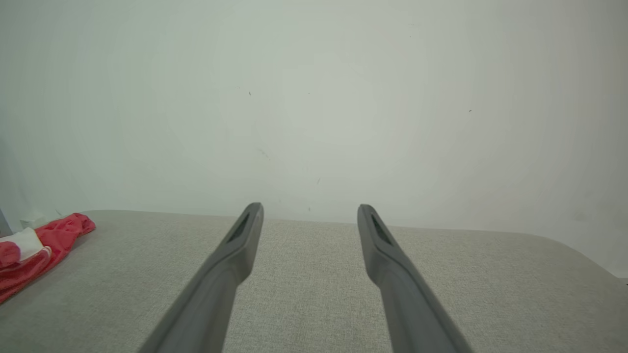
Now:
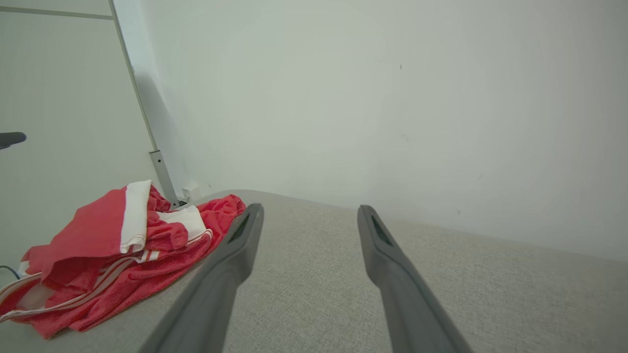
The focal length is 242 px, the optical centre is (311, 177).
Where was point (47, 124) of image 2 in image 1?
out of view
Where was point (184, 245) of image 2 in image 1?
[16, 262]
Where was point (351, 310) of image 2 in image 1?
[182, 284]
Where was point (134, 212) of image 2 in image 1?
out of view
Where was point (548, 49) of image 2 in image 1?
[346, 87]
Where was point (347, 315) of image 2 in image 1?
[179, 288]
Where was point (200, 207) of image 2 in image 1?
[39, 228]
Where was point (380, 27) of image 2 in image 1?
[231, 59]
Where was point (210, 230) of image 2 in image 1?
[48, 247]
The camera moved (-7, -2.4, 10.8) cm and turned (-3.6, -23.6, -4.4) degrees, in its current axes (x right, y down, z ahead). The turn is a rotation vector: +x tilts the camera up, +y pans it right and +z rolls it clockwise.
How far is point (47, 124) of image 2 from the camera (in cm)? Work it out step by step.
In image 1: out of view, so can't triangulate
Depth ≈ 57.4 cm
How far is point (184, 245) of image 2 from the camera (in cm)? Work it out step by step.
In image 1: (16, 262)
Lens distortion: too large to triangulate
Depth ≈ 28.4 cm
